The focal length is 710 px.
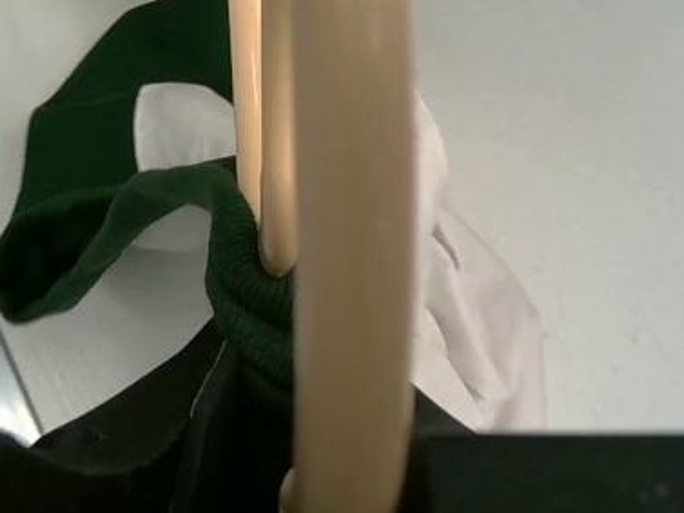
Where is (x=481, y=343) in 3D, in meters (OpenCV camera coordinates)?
(0.081, 0.050, 0.419)

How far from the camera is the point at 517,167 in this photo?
45.4 centimetres

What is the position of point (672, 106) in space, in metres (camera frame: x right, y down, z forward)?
(0.222, -0.101, 0.477)

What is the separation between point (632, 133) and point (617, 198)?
0.05 m

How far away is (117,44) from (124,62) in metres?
0.01

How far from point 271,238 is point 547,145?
0.38 meters

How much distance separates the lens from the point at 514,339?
0.43 meters

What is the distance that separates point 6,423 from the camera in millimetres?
386

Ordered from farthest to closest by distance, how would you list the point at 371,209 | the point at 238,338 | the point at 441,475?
the point at 238,338 → the point at 371,209 → the point at 441,475

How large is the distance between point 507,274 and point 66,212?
10.54 inches

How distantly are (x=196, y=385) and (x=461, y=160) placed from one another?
14.77 inches

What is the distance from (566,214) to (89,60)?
12.07 inches

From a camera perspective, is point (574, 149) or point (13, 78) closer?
point (13, 78)

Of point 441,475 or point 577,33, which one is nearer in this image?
point 441,475

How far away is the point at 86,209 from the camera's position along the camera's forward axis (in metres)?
0.27

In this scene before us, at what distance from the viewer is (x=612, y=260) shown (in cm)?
45.3

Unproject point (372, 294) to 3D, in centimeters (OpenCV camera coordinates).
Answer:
(0.3, 0.3, 6.3)

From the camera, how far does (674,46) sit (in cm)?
48.5

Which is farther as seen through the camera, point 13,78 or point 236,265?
point 13,78

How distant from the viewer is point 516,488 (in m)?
0.03

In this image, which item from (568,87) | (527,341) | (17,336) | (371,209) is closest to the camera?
(371,209)

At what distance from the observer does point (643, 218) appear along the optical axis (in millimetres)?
461

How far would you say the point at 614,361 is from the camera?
0.44 metres
